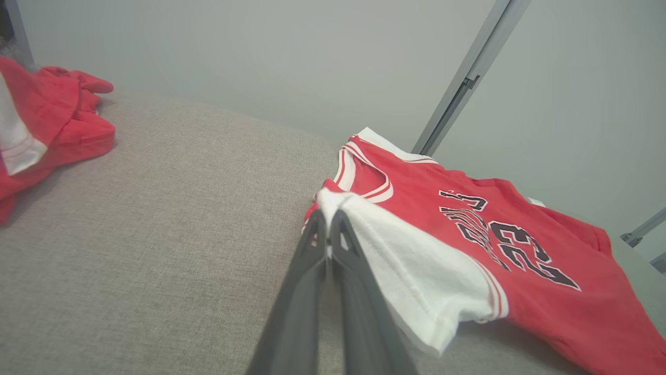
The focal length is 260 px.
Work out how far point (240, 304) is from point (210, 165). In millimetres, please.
150
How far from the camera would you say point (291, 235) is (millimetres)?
214
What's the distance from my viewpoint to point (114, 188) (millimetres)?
198
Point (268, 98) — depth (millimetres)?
617
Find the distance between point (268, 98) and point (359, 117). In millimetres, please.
231
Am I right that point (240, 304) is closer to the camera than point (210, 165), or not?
yes
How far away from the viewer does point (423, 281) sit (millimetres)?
141
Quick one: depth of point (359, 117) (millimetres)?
658
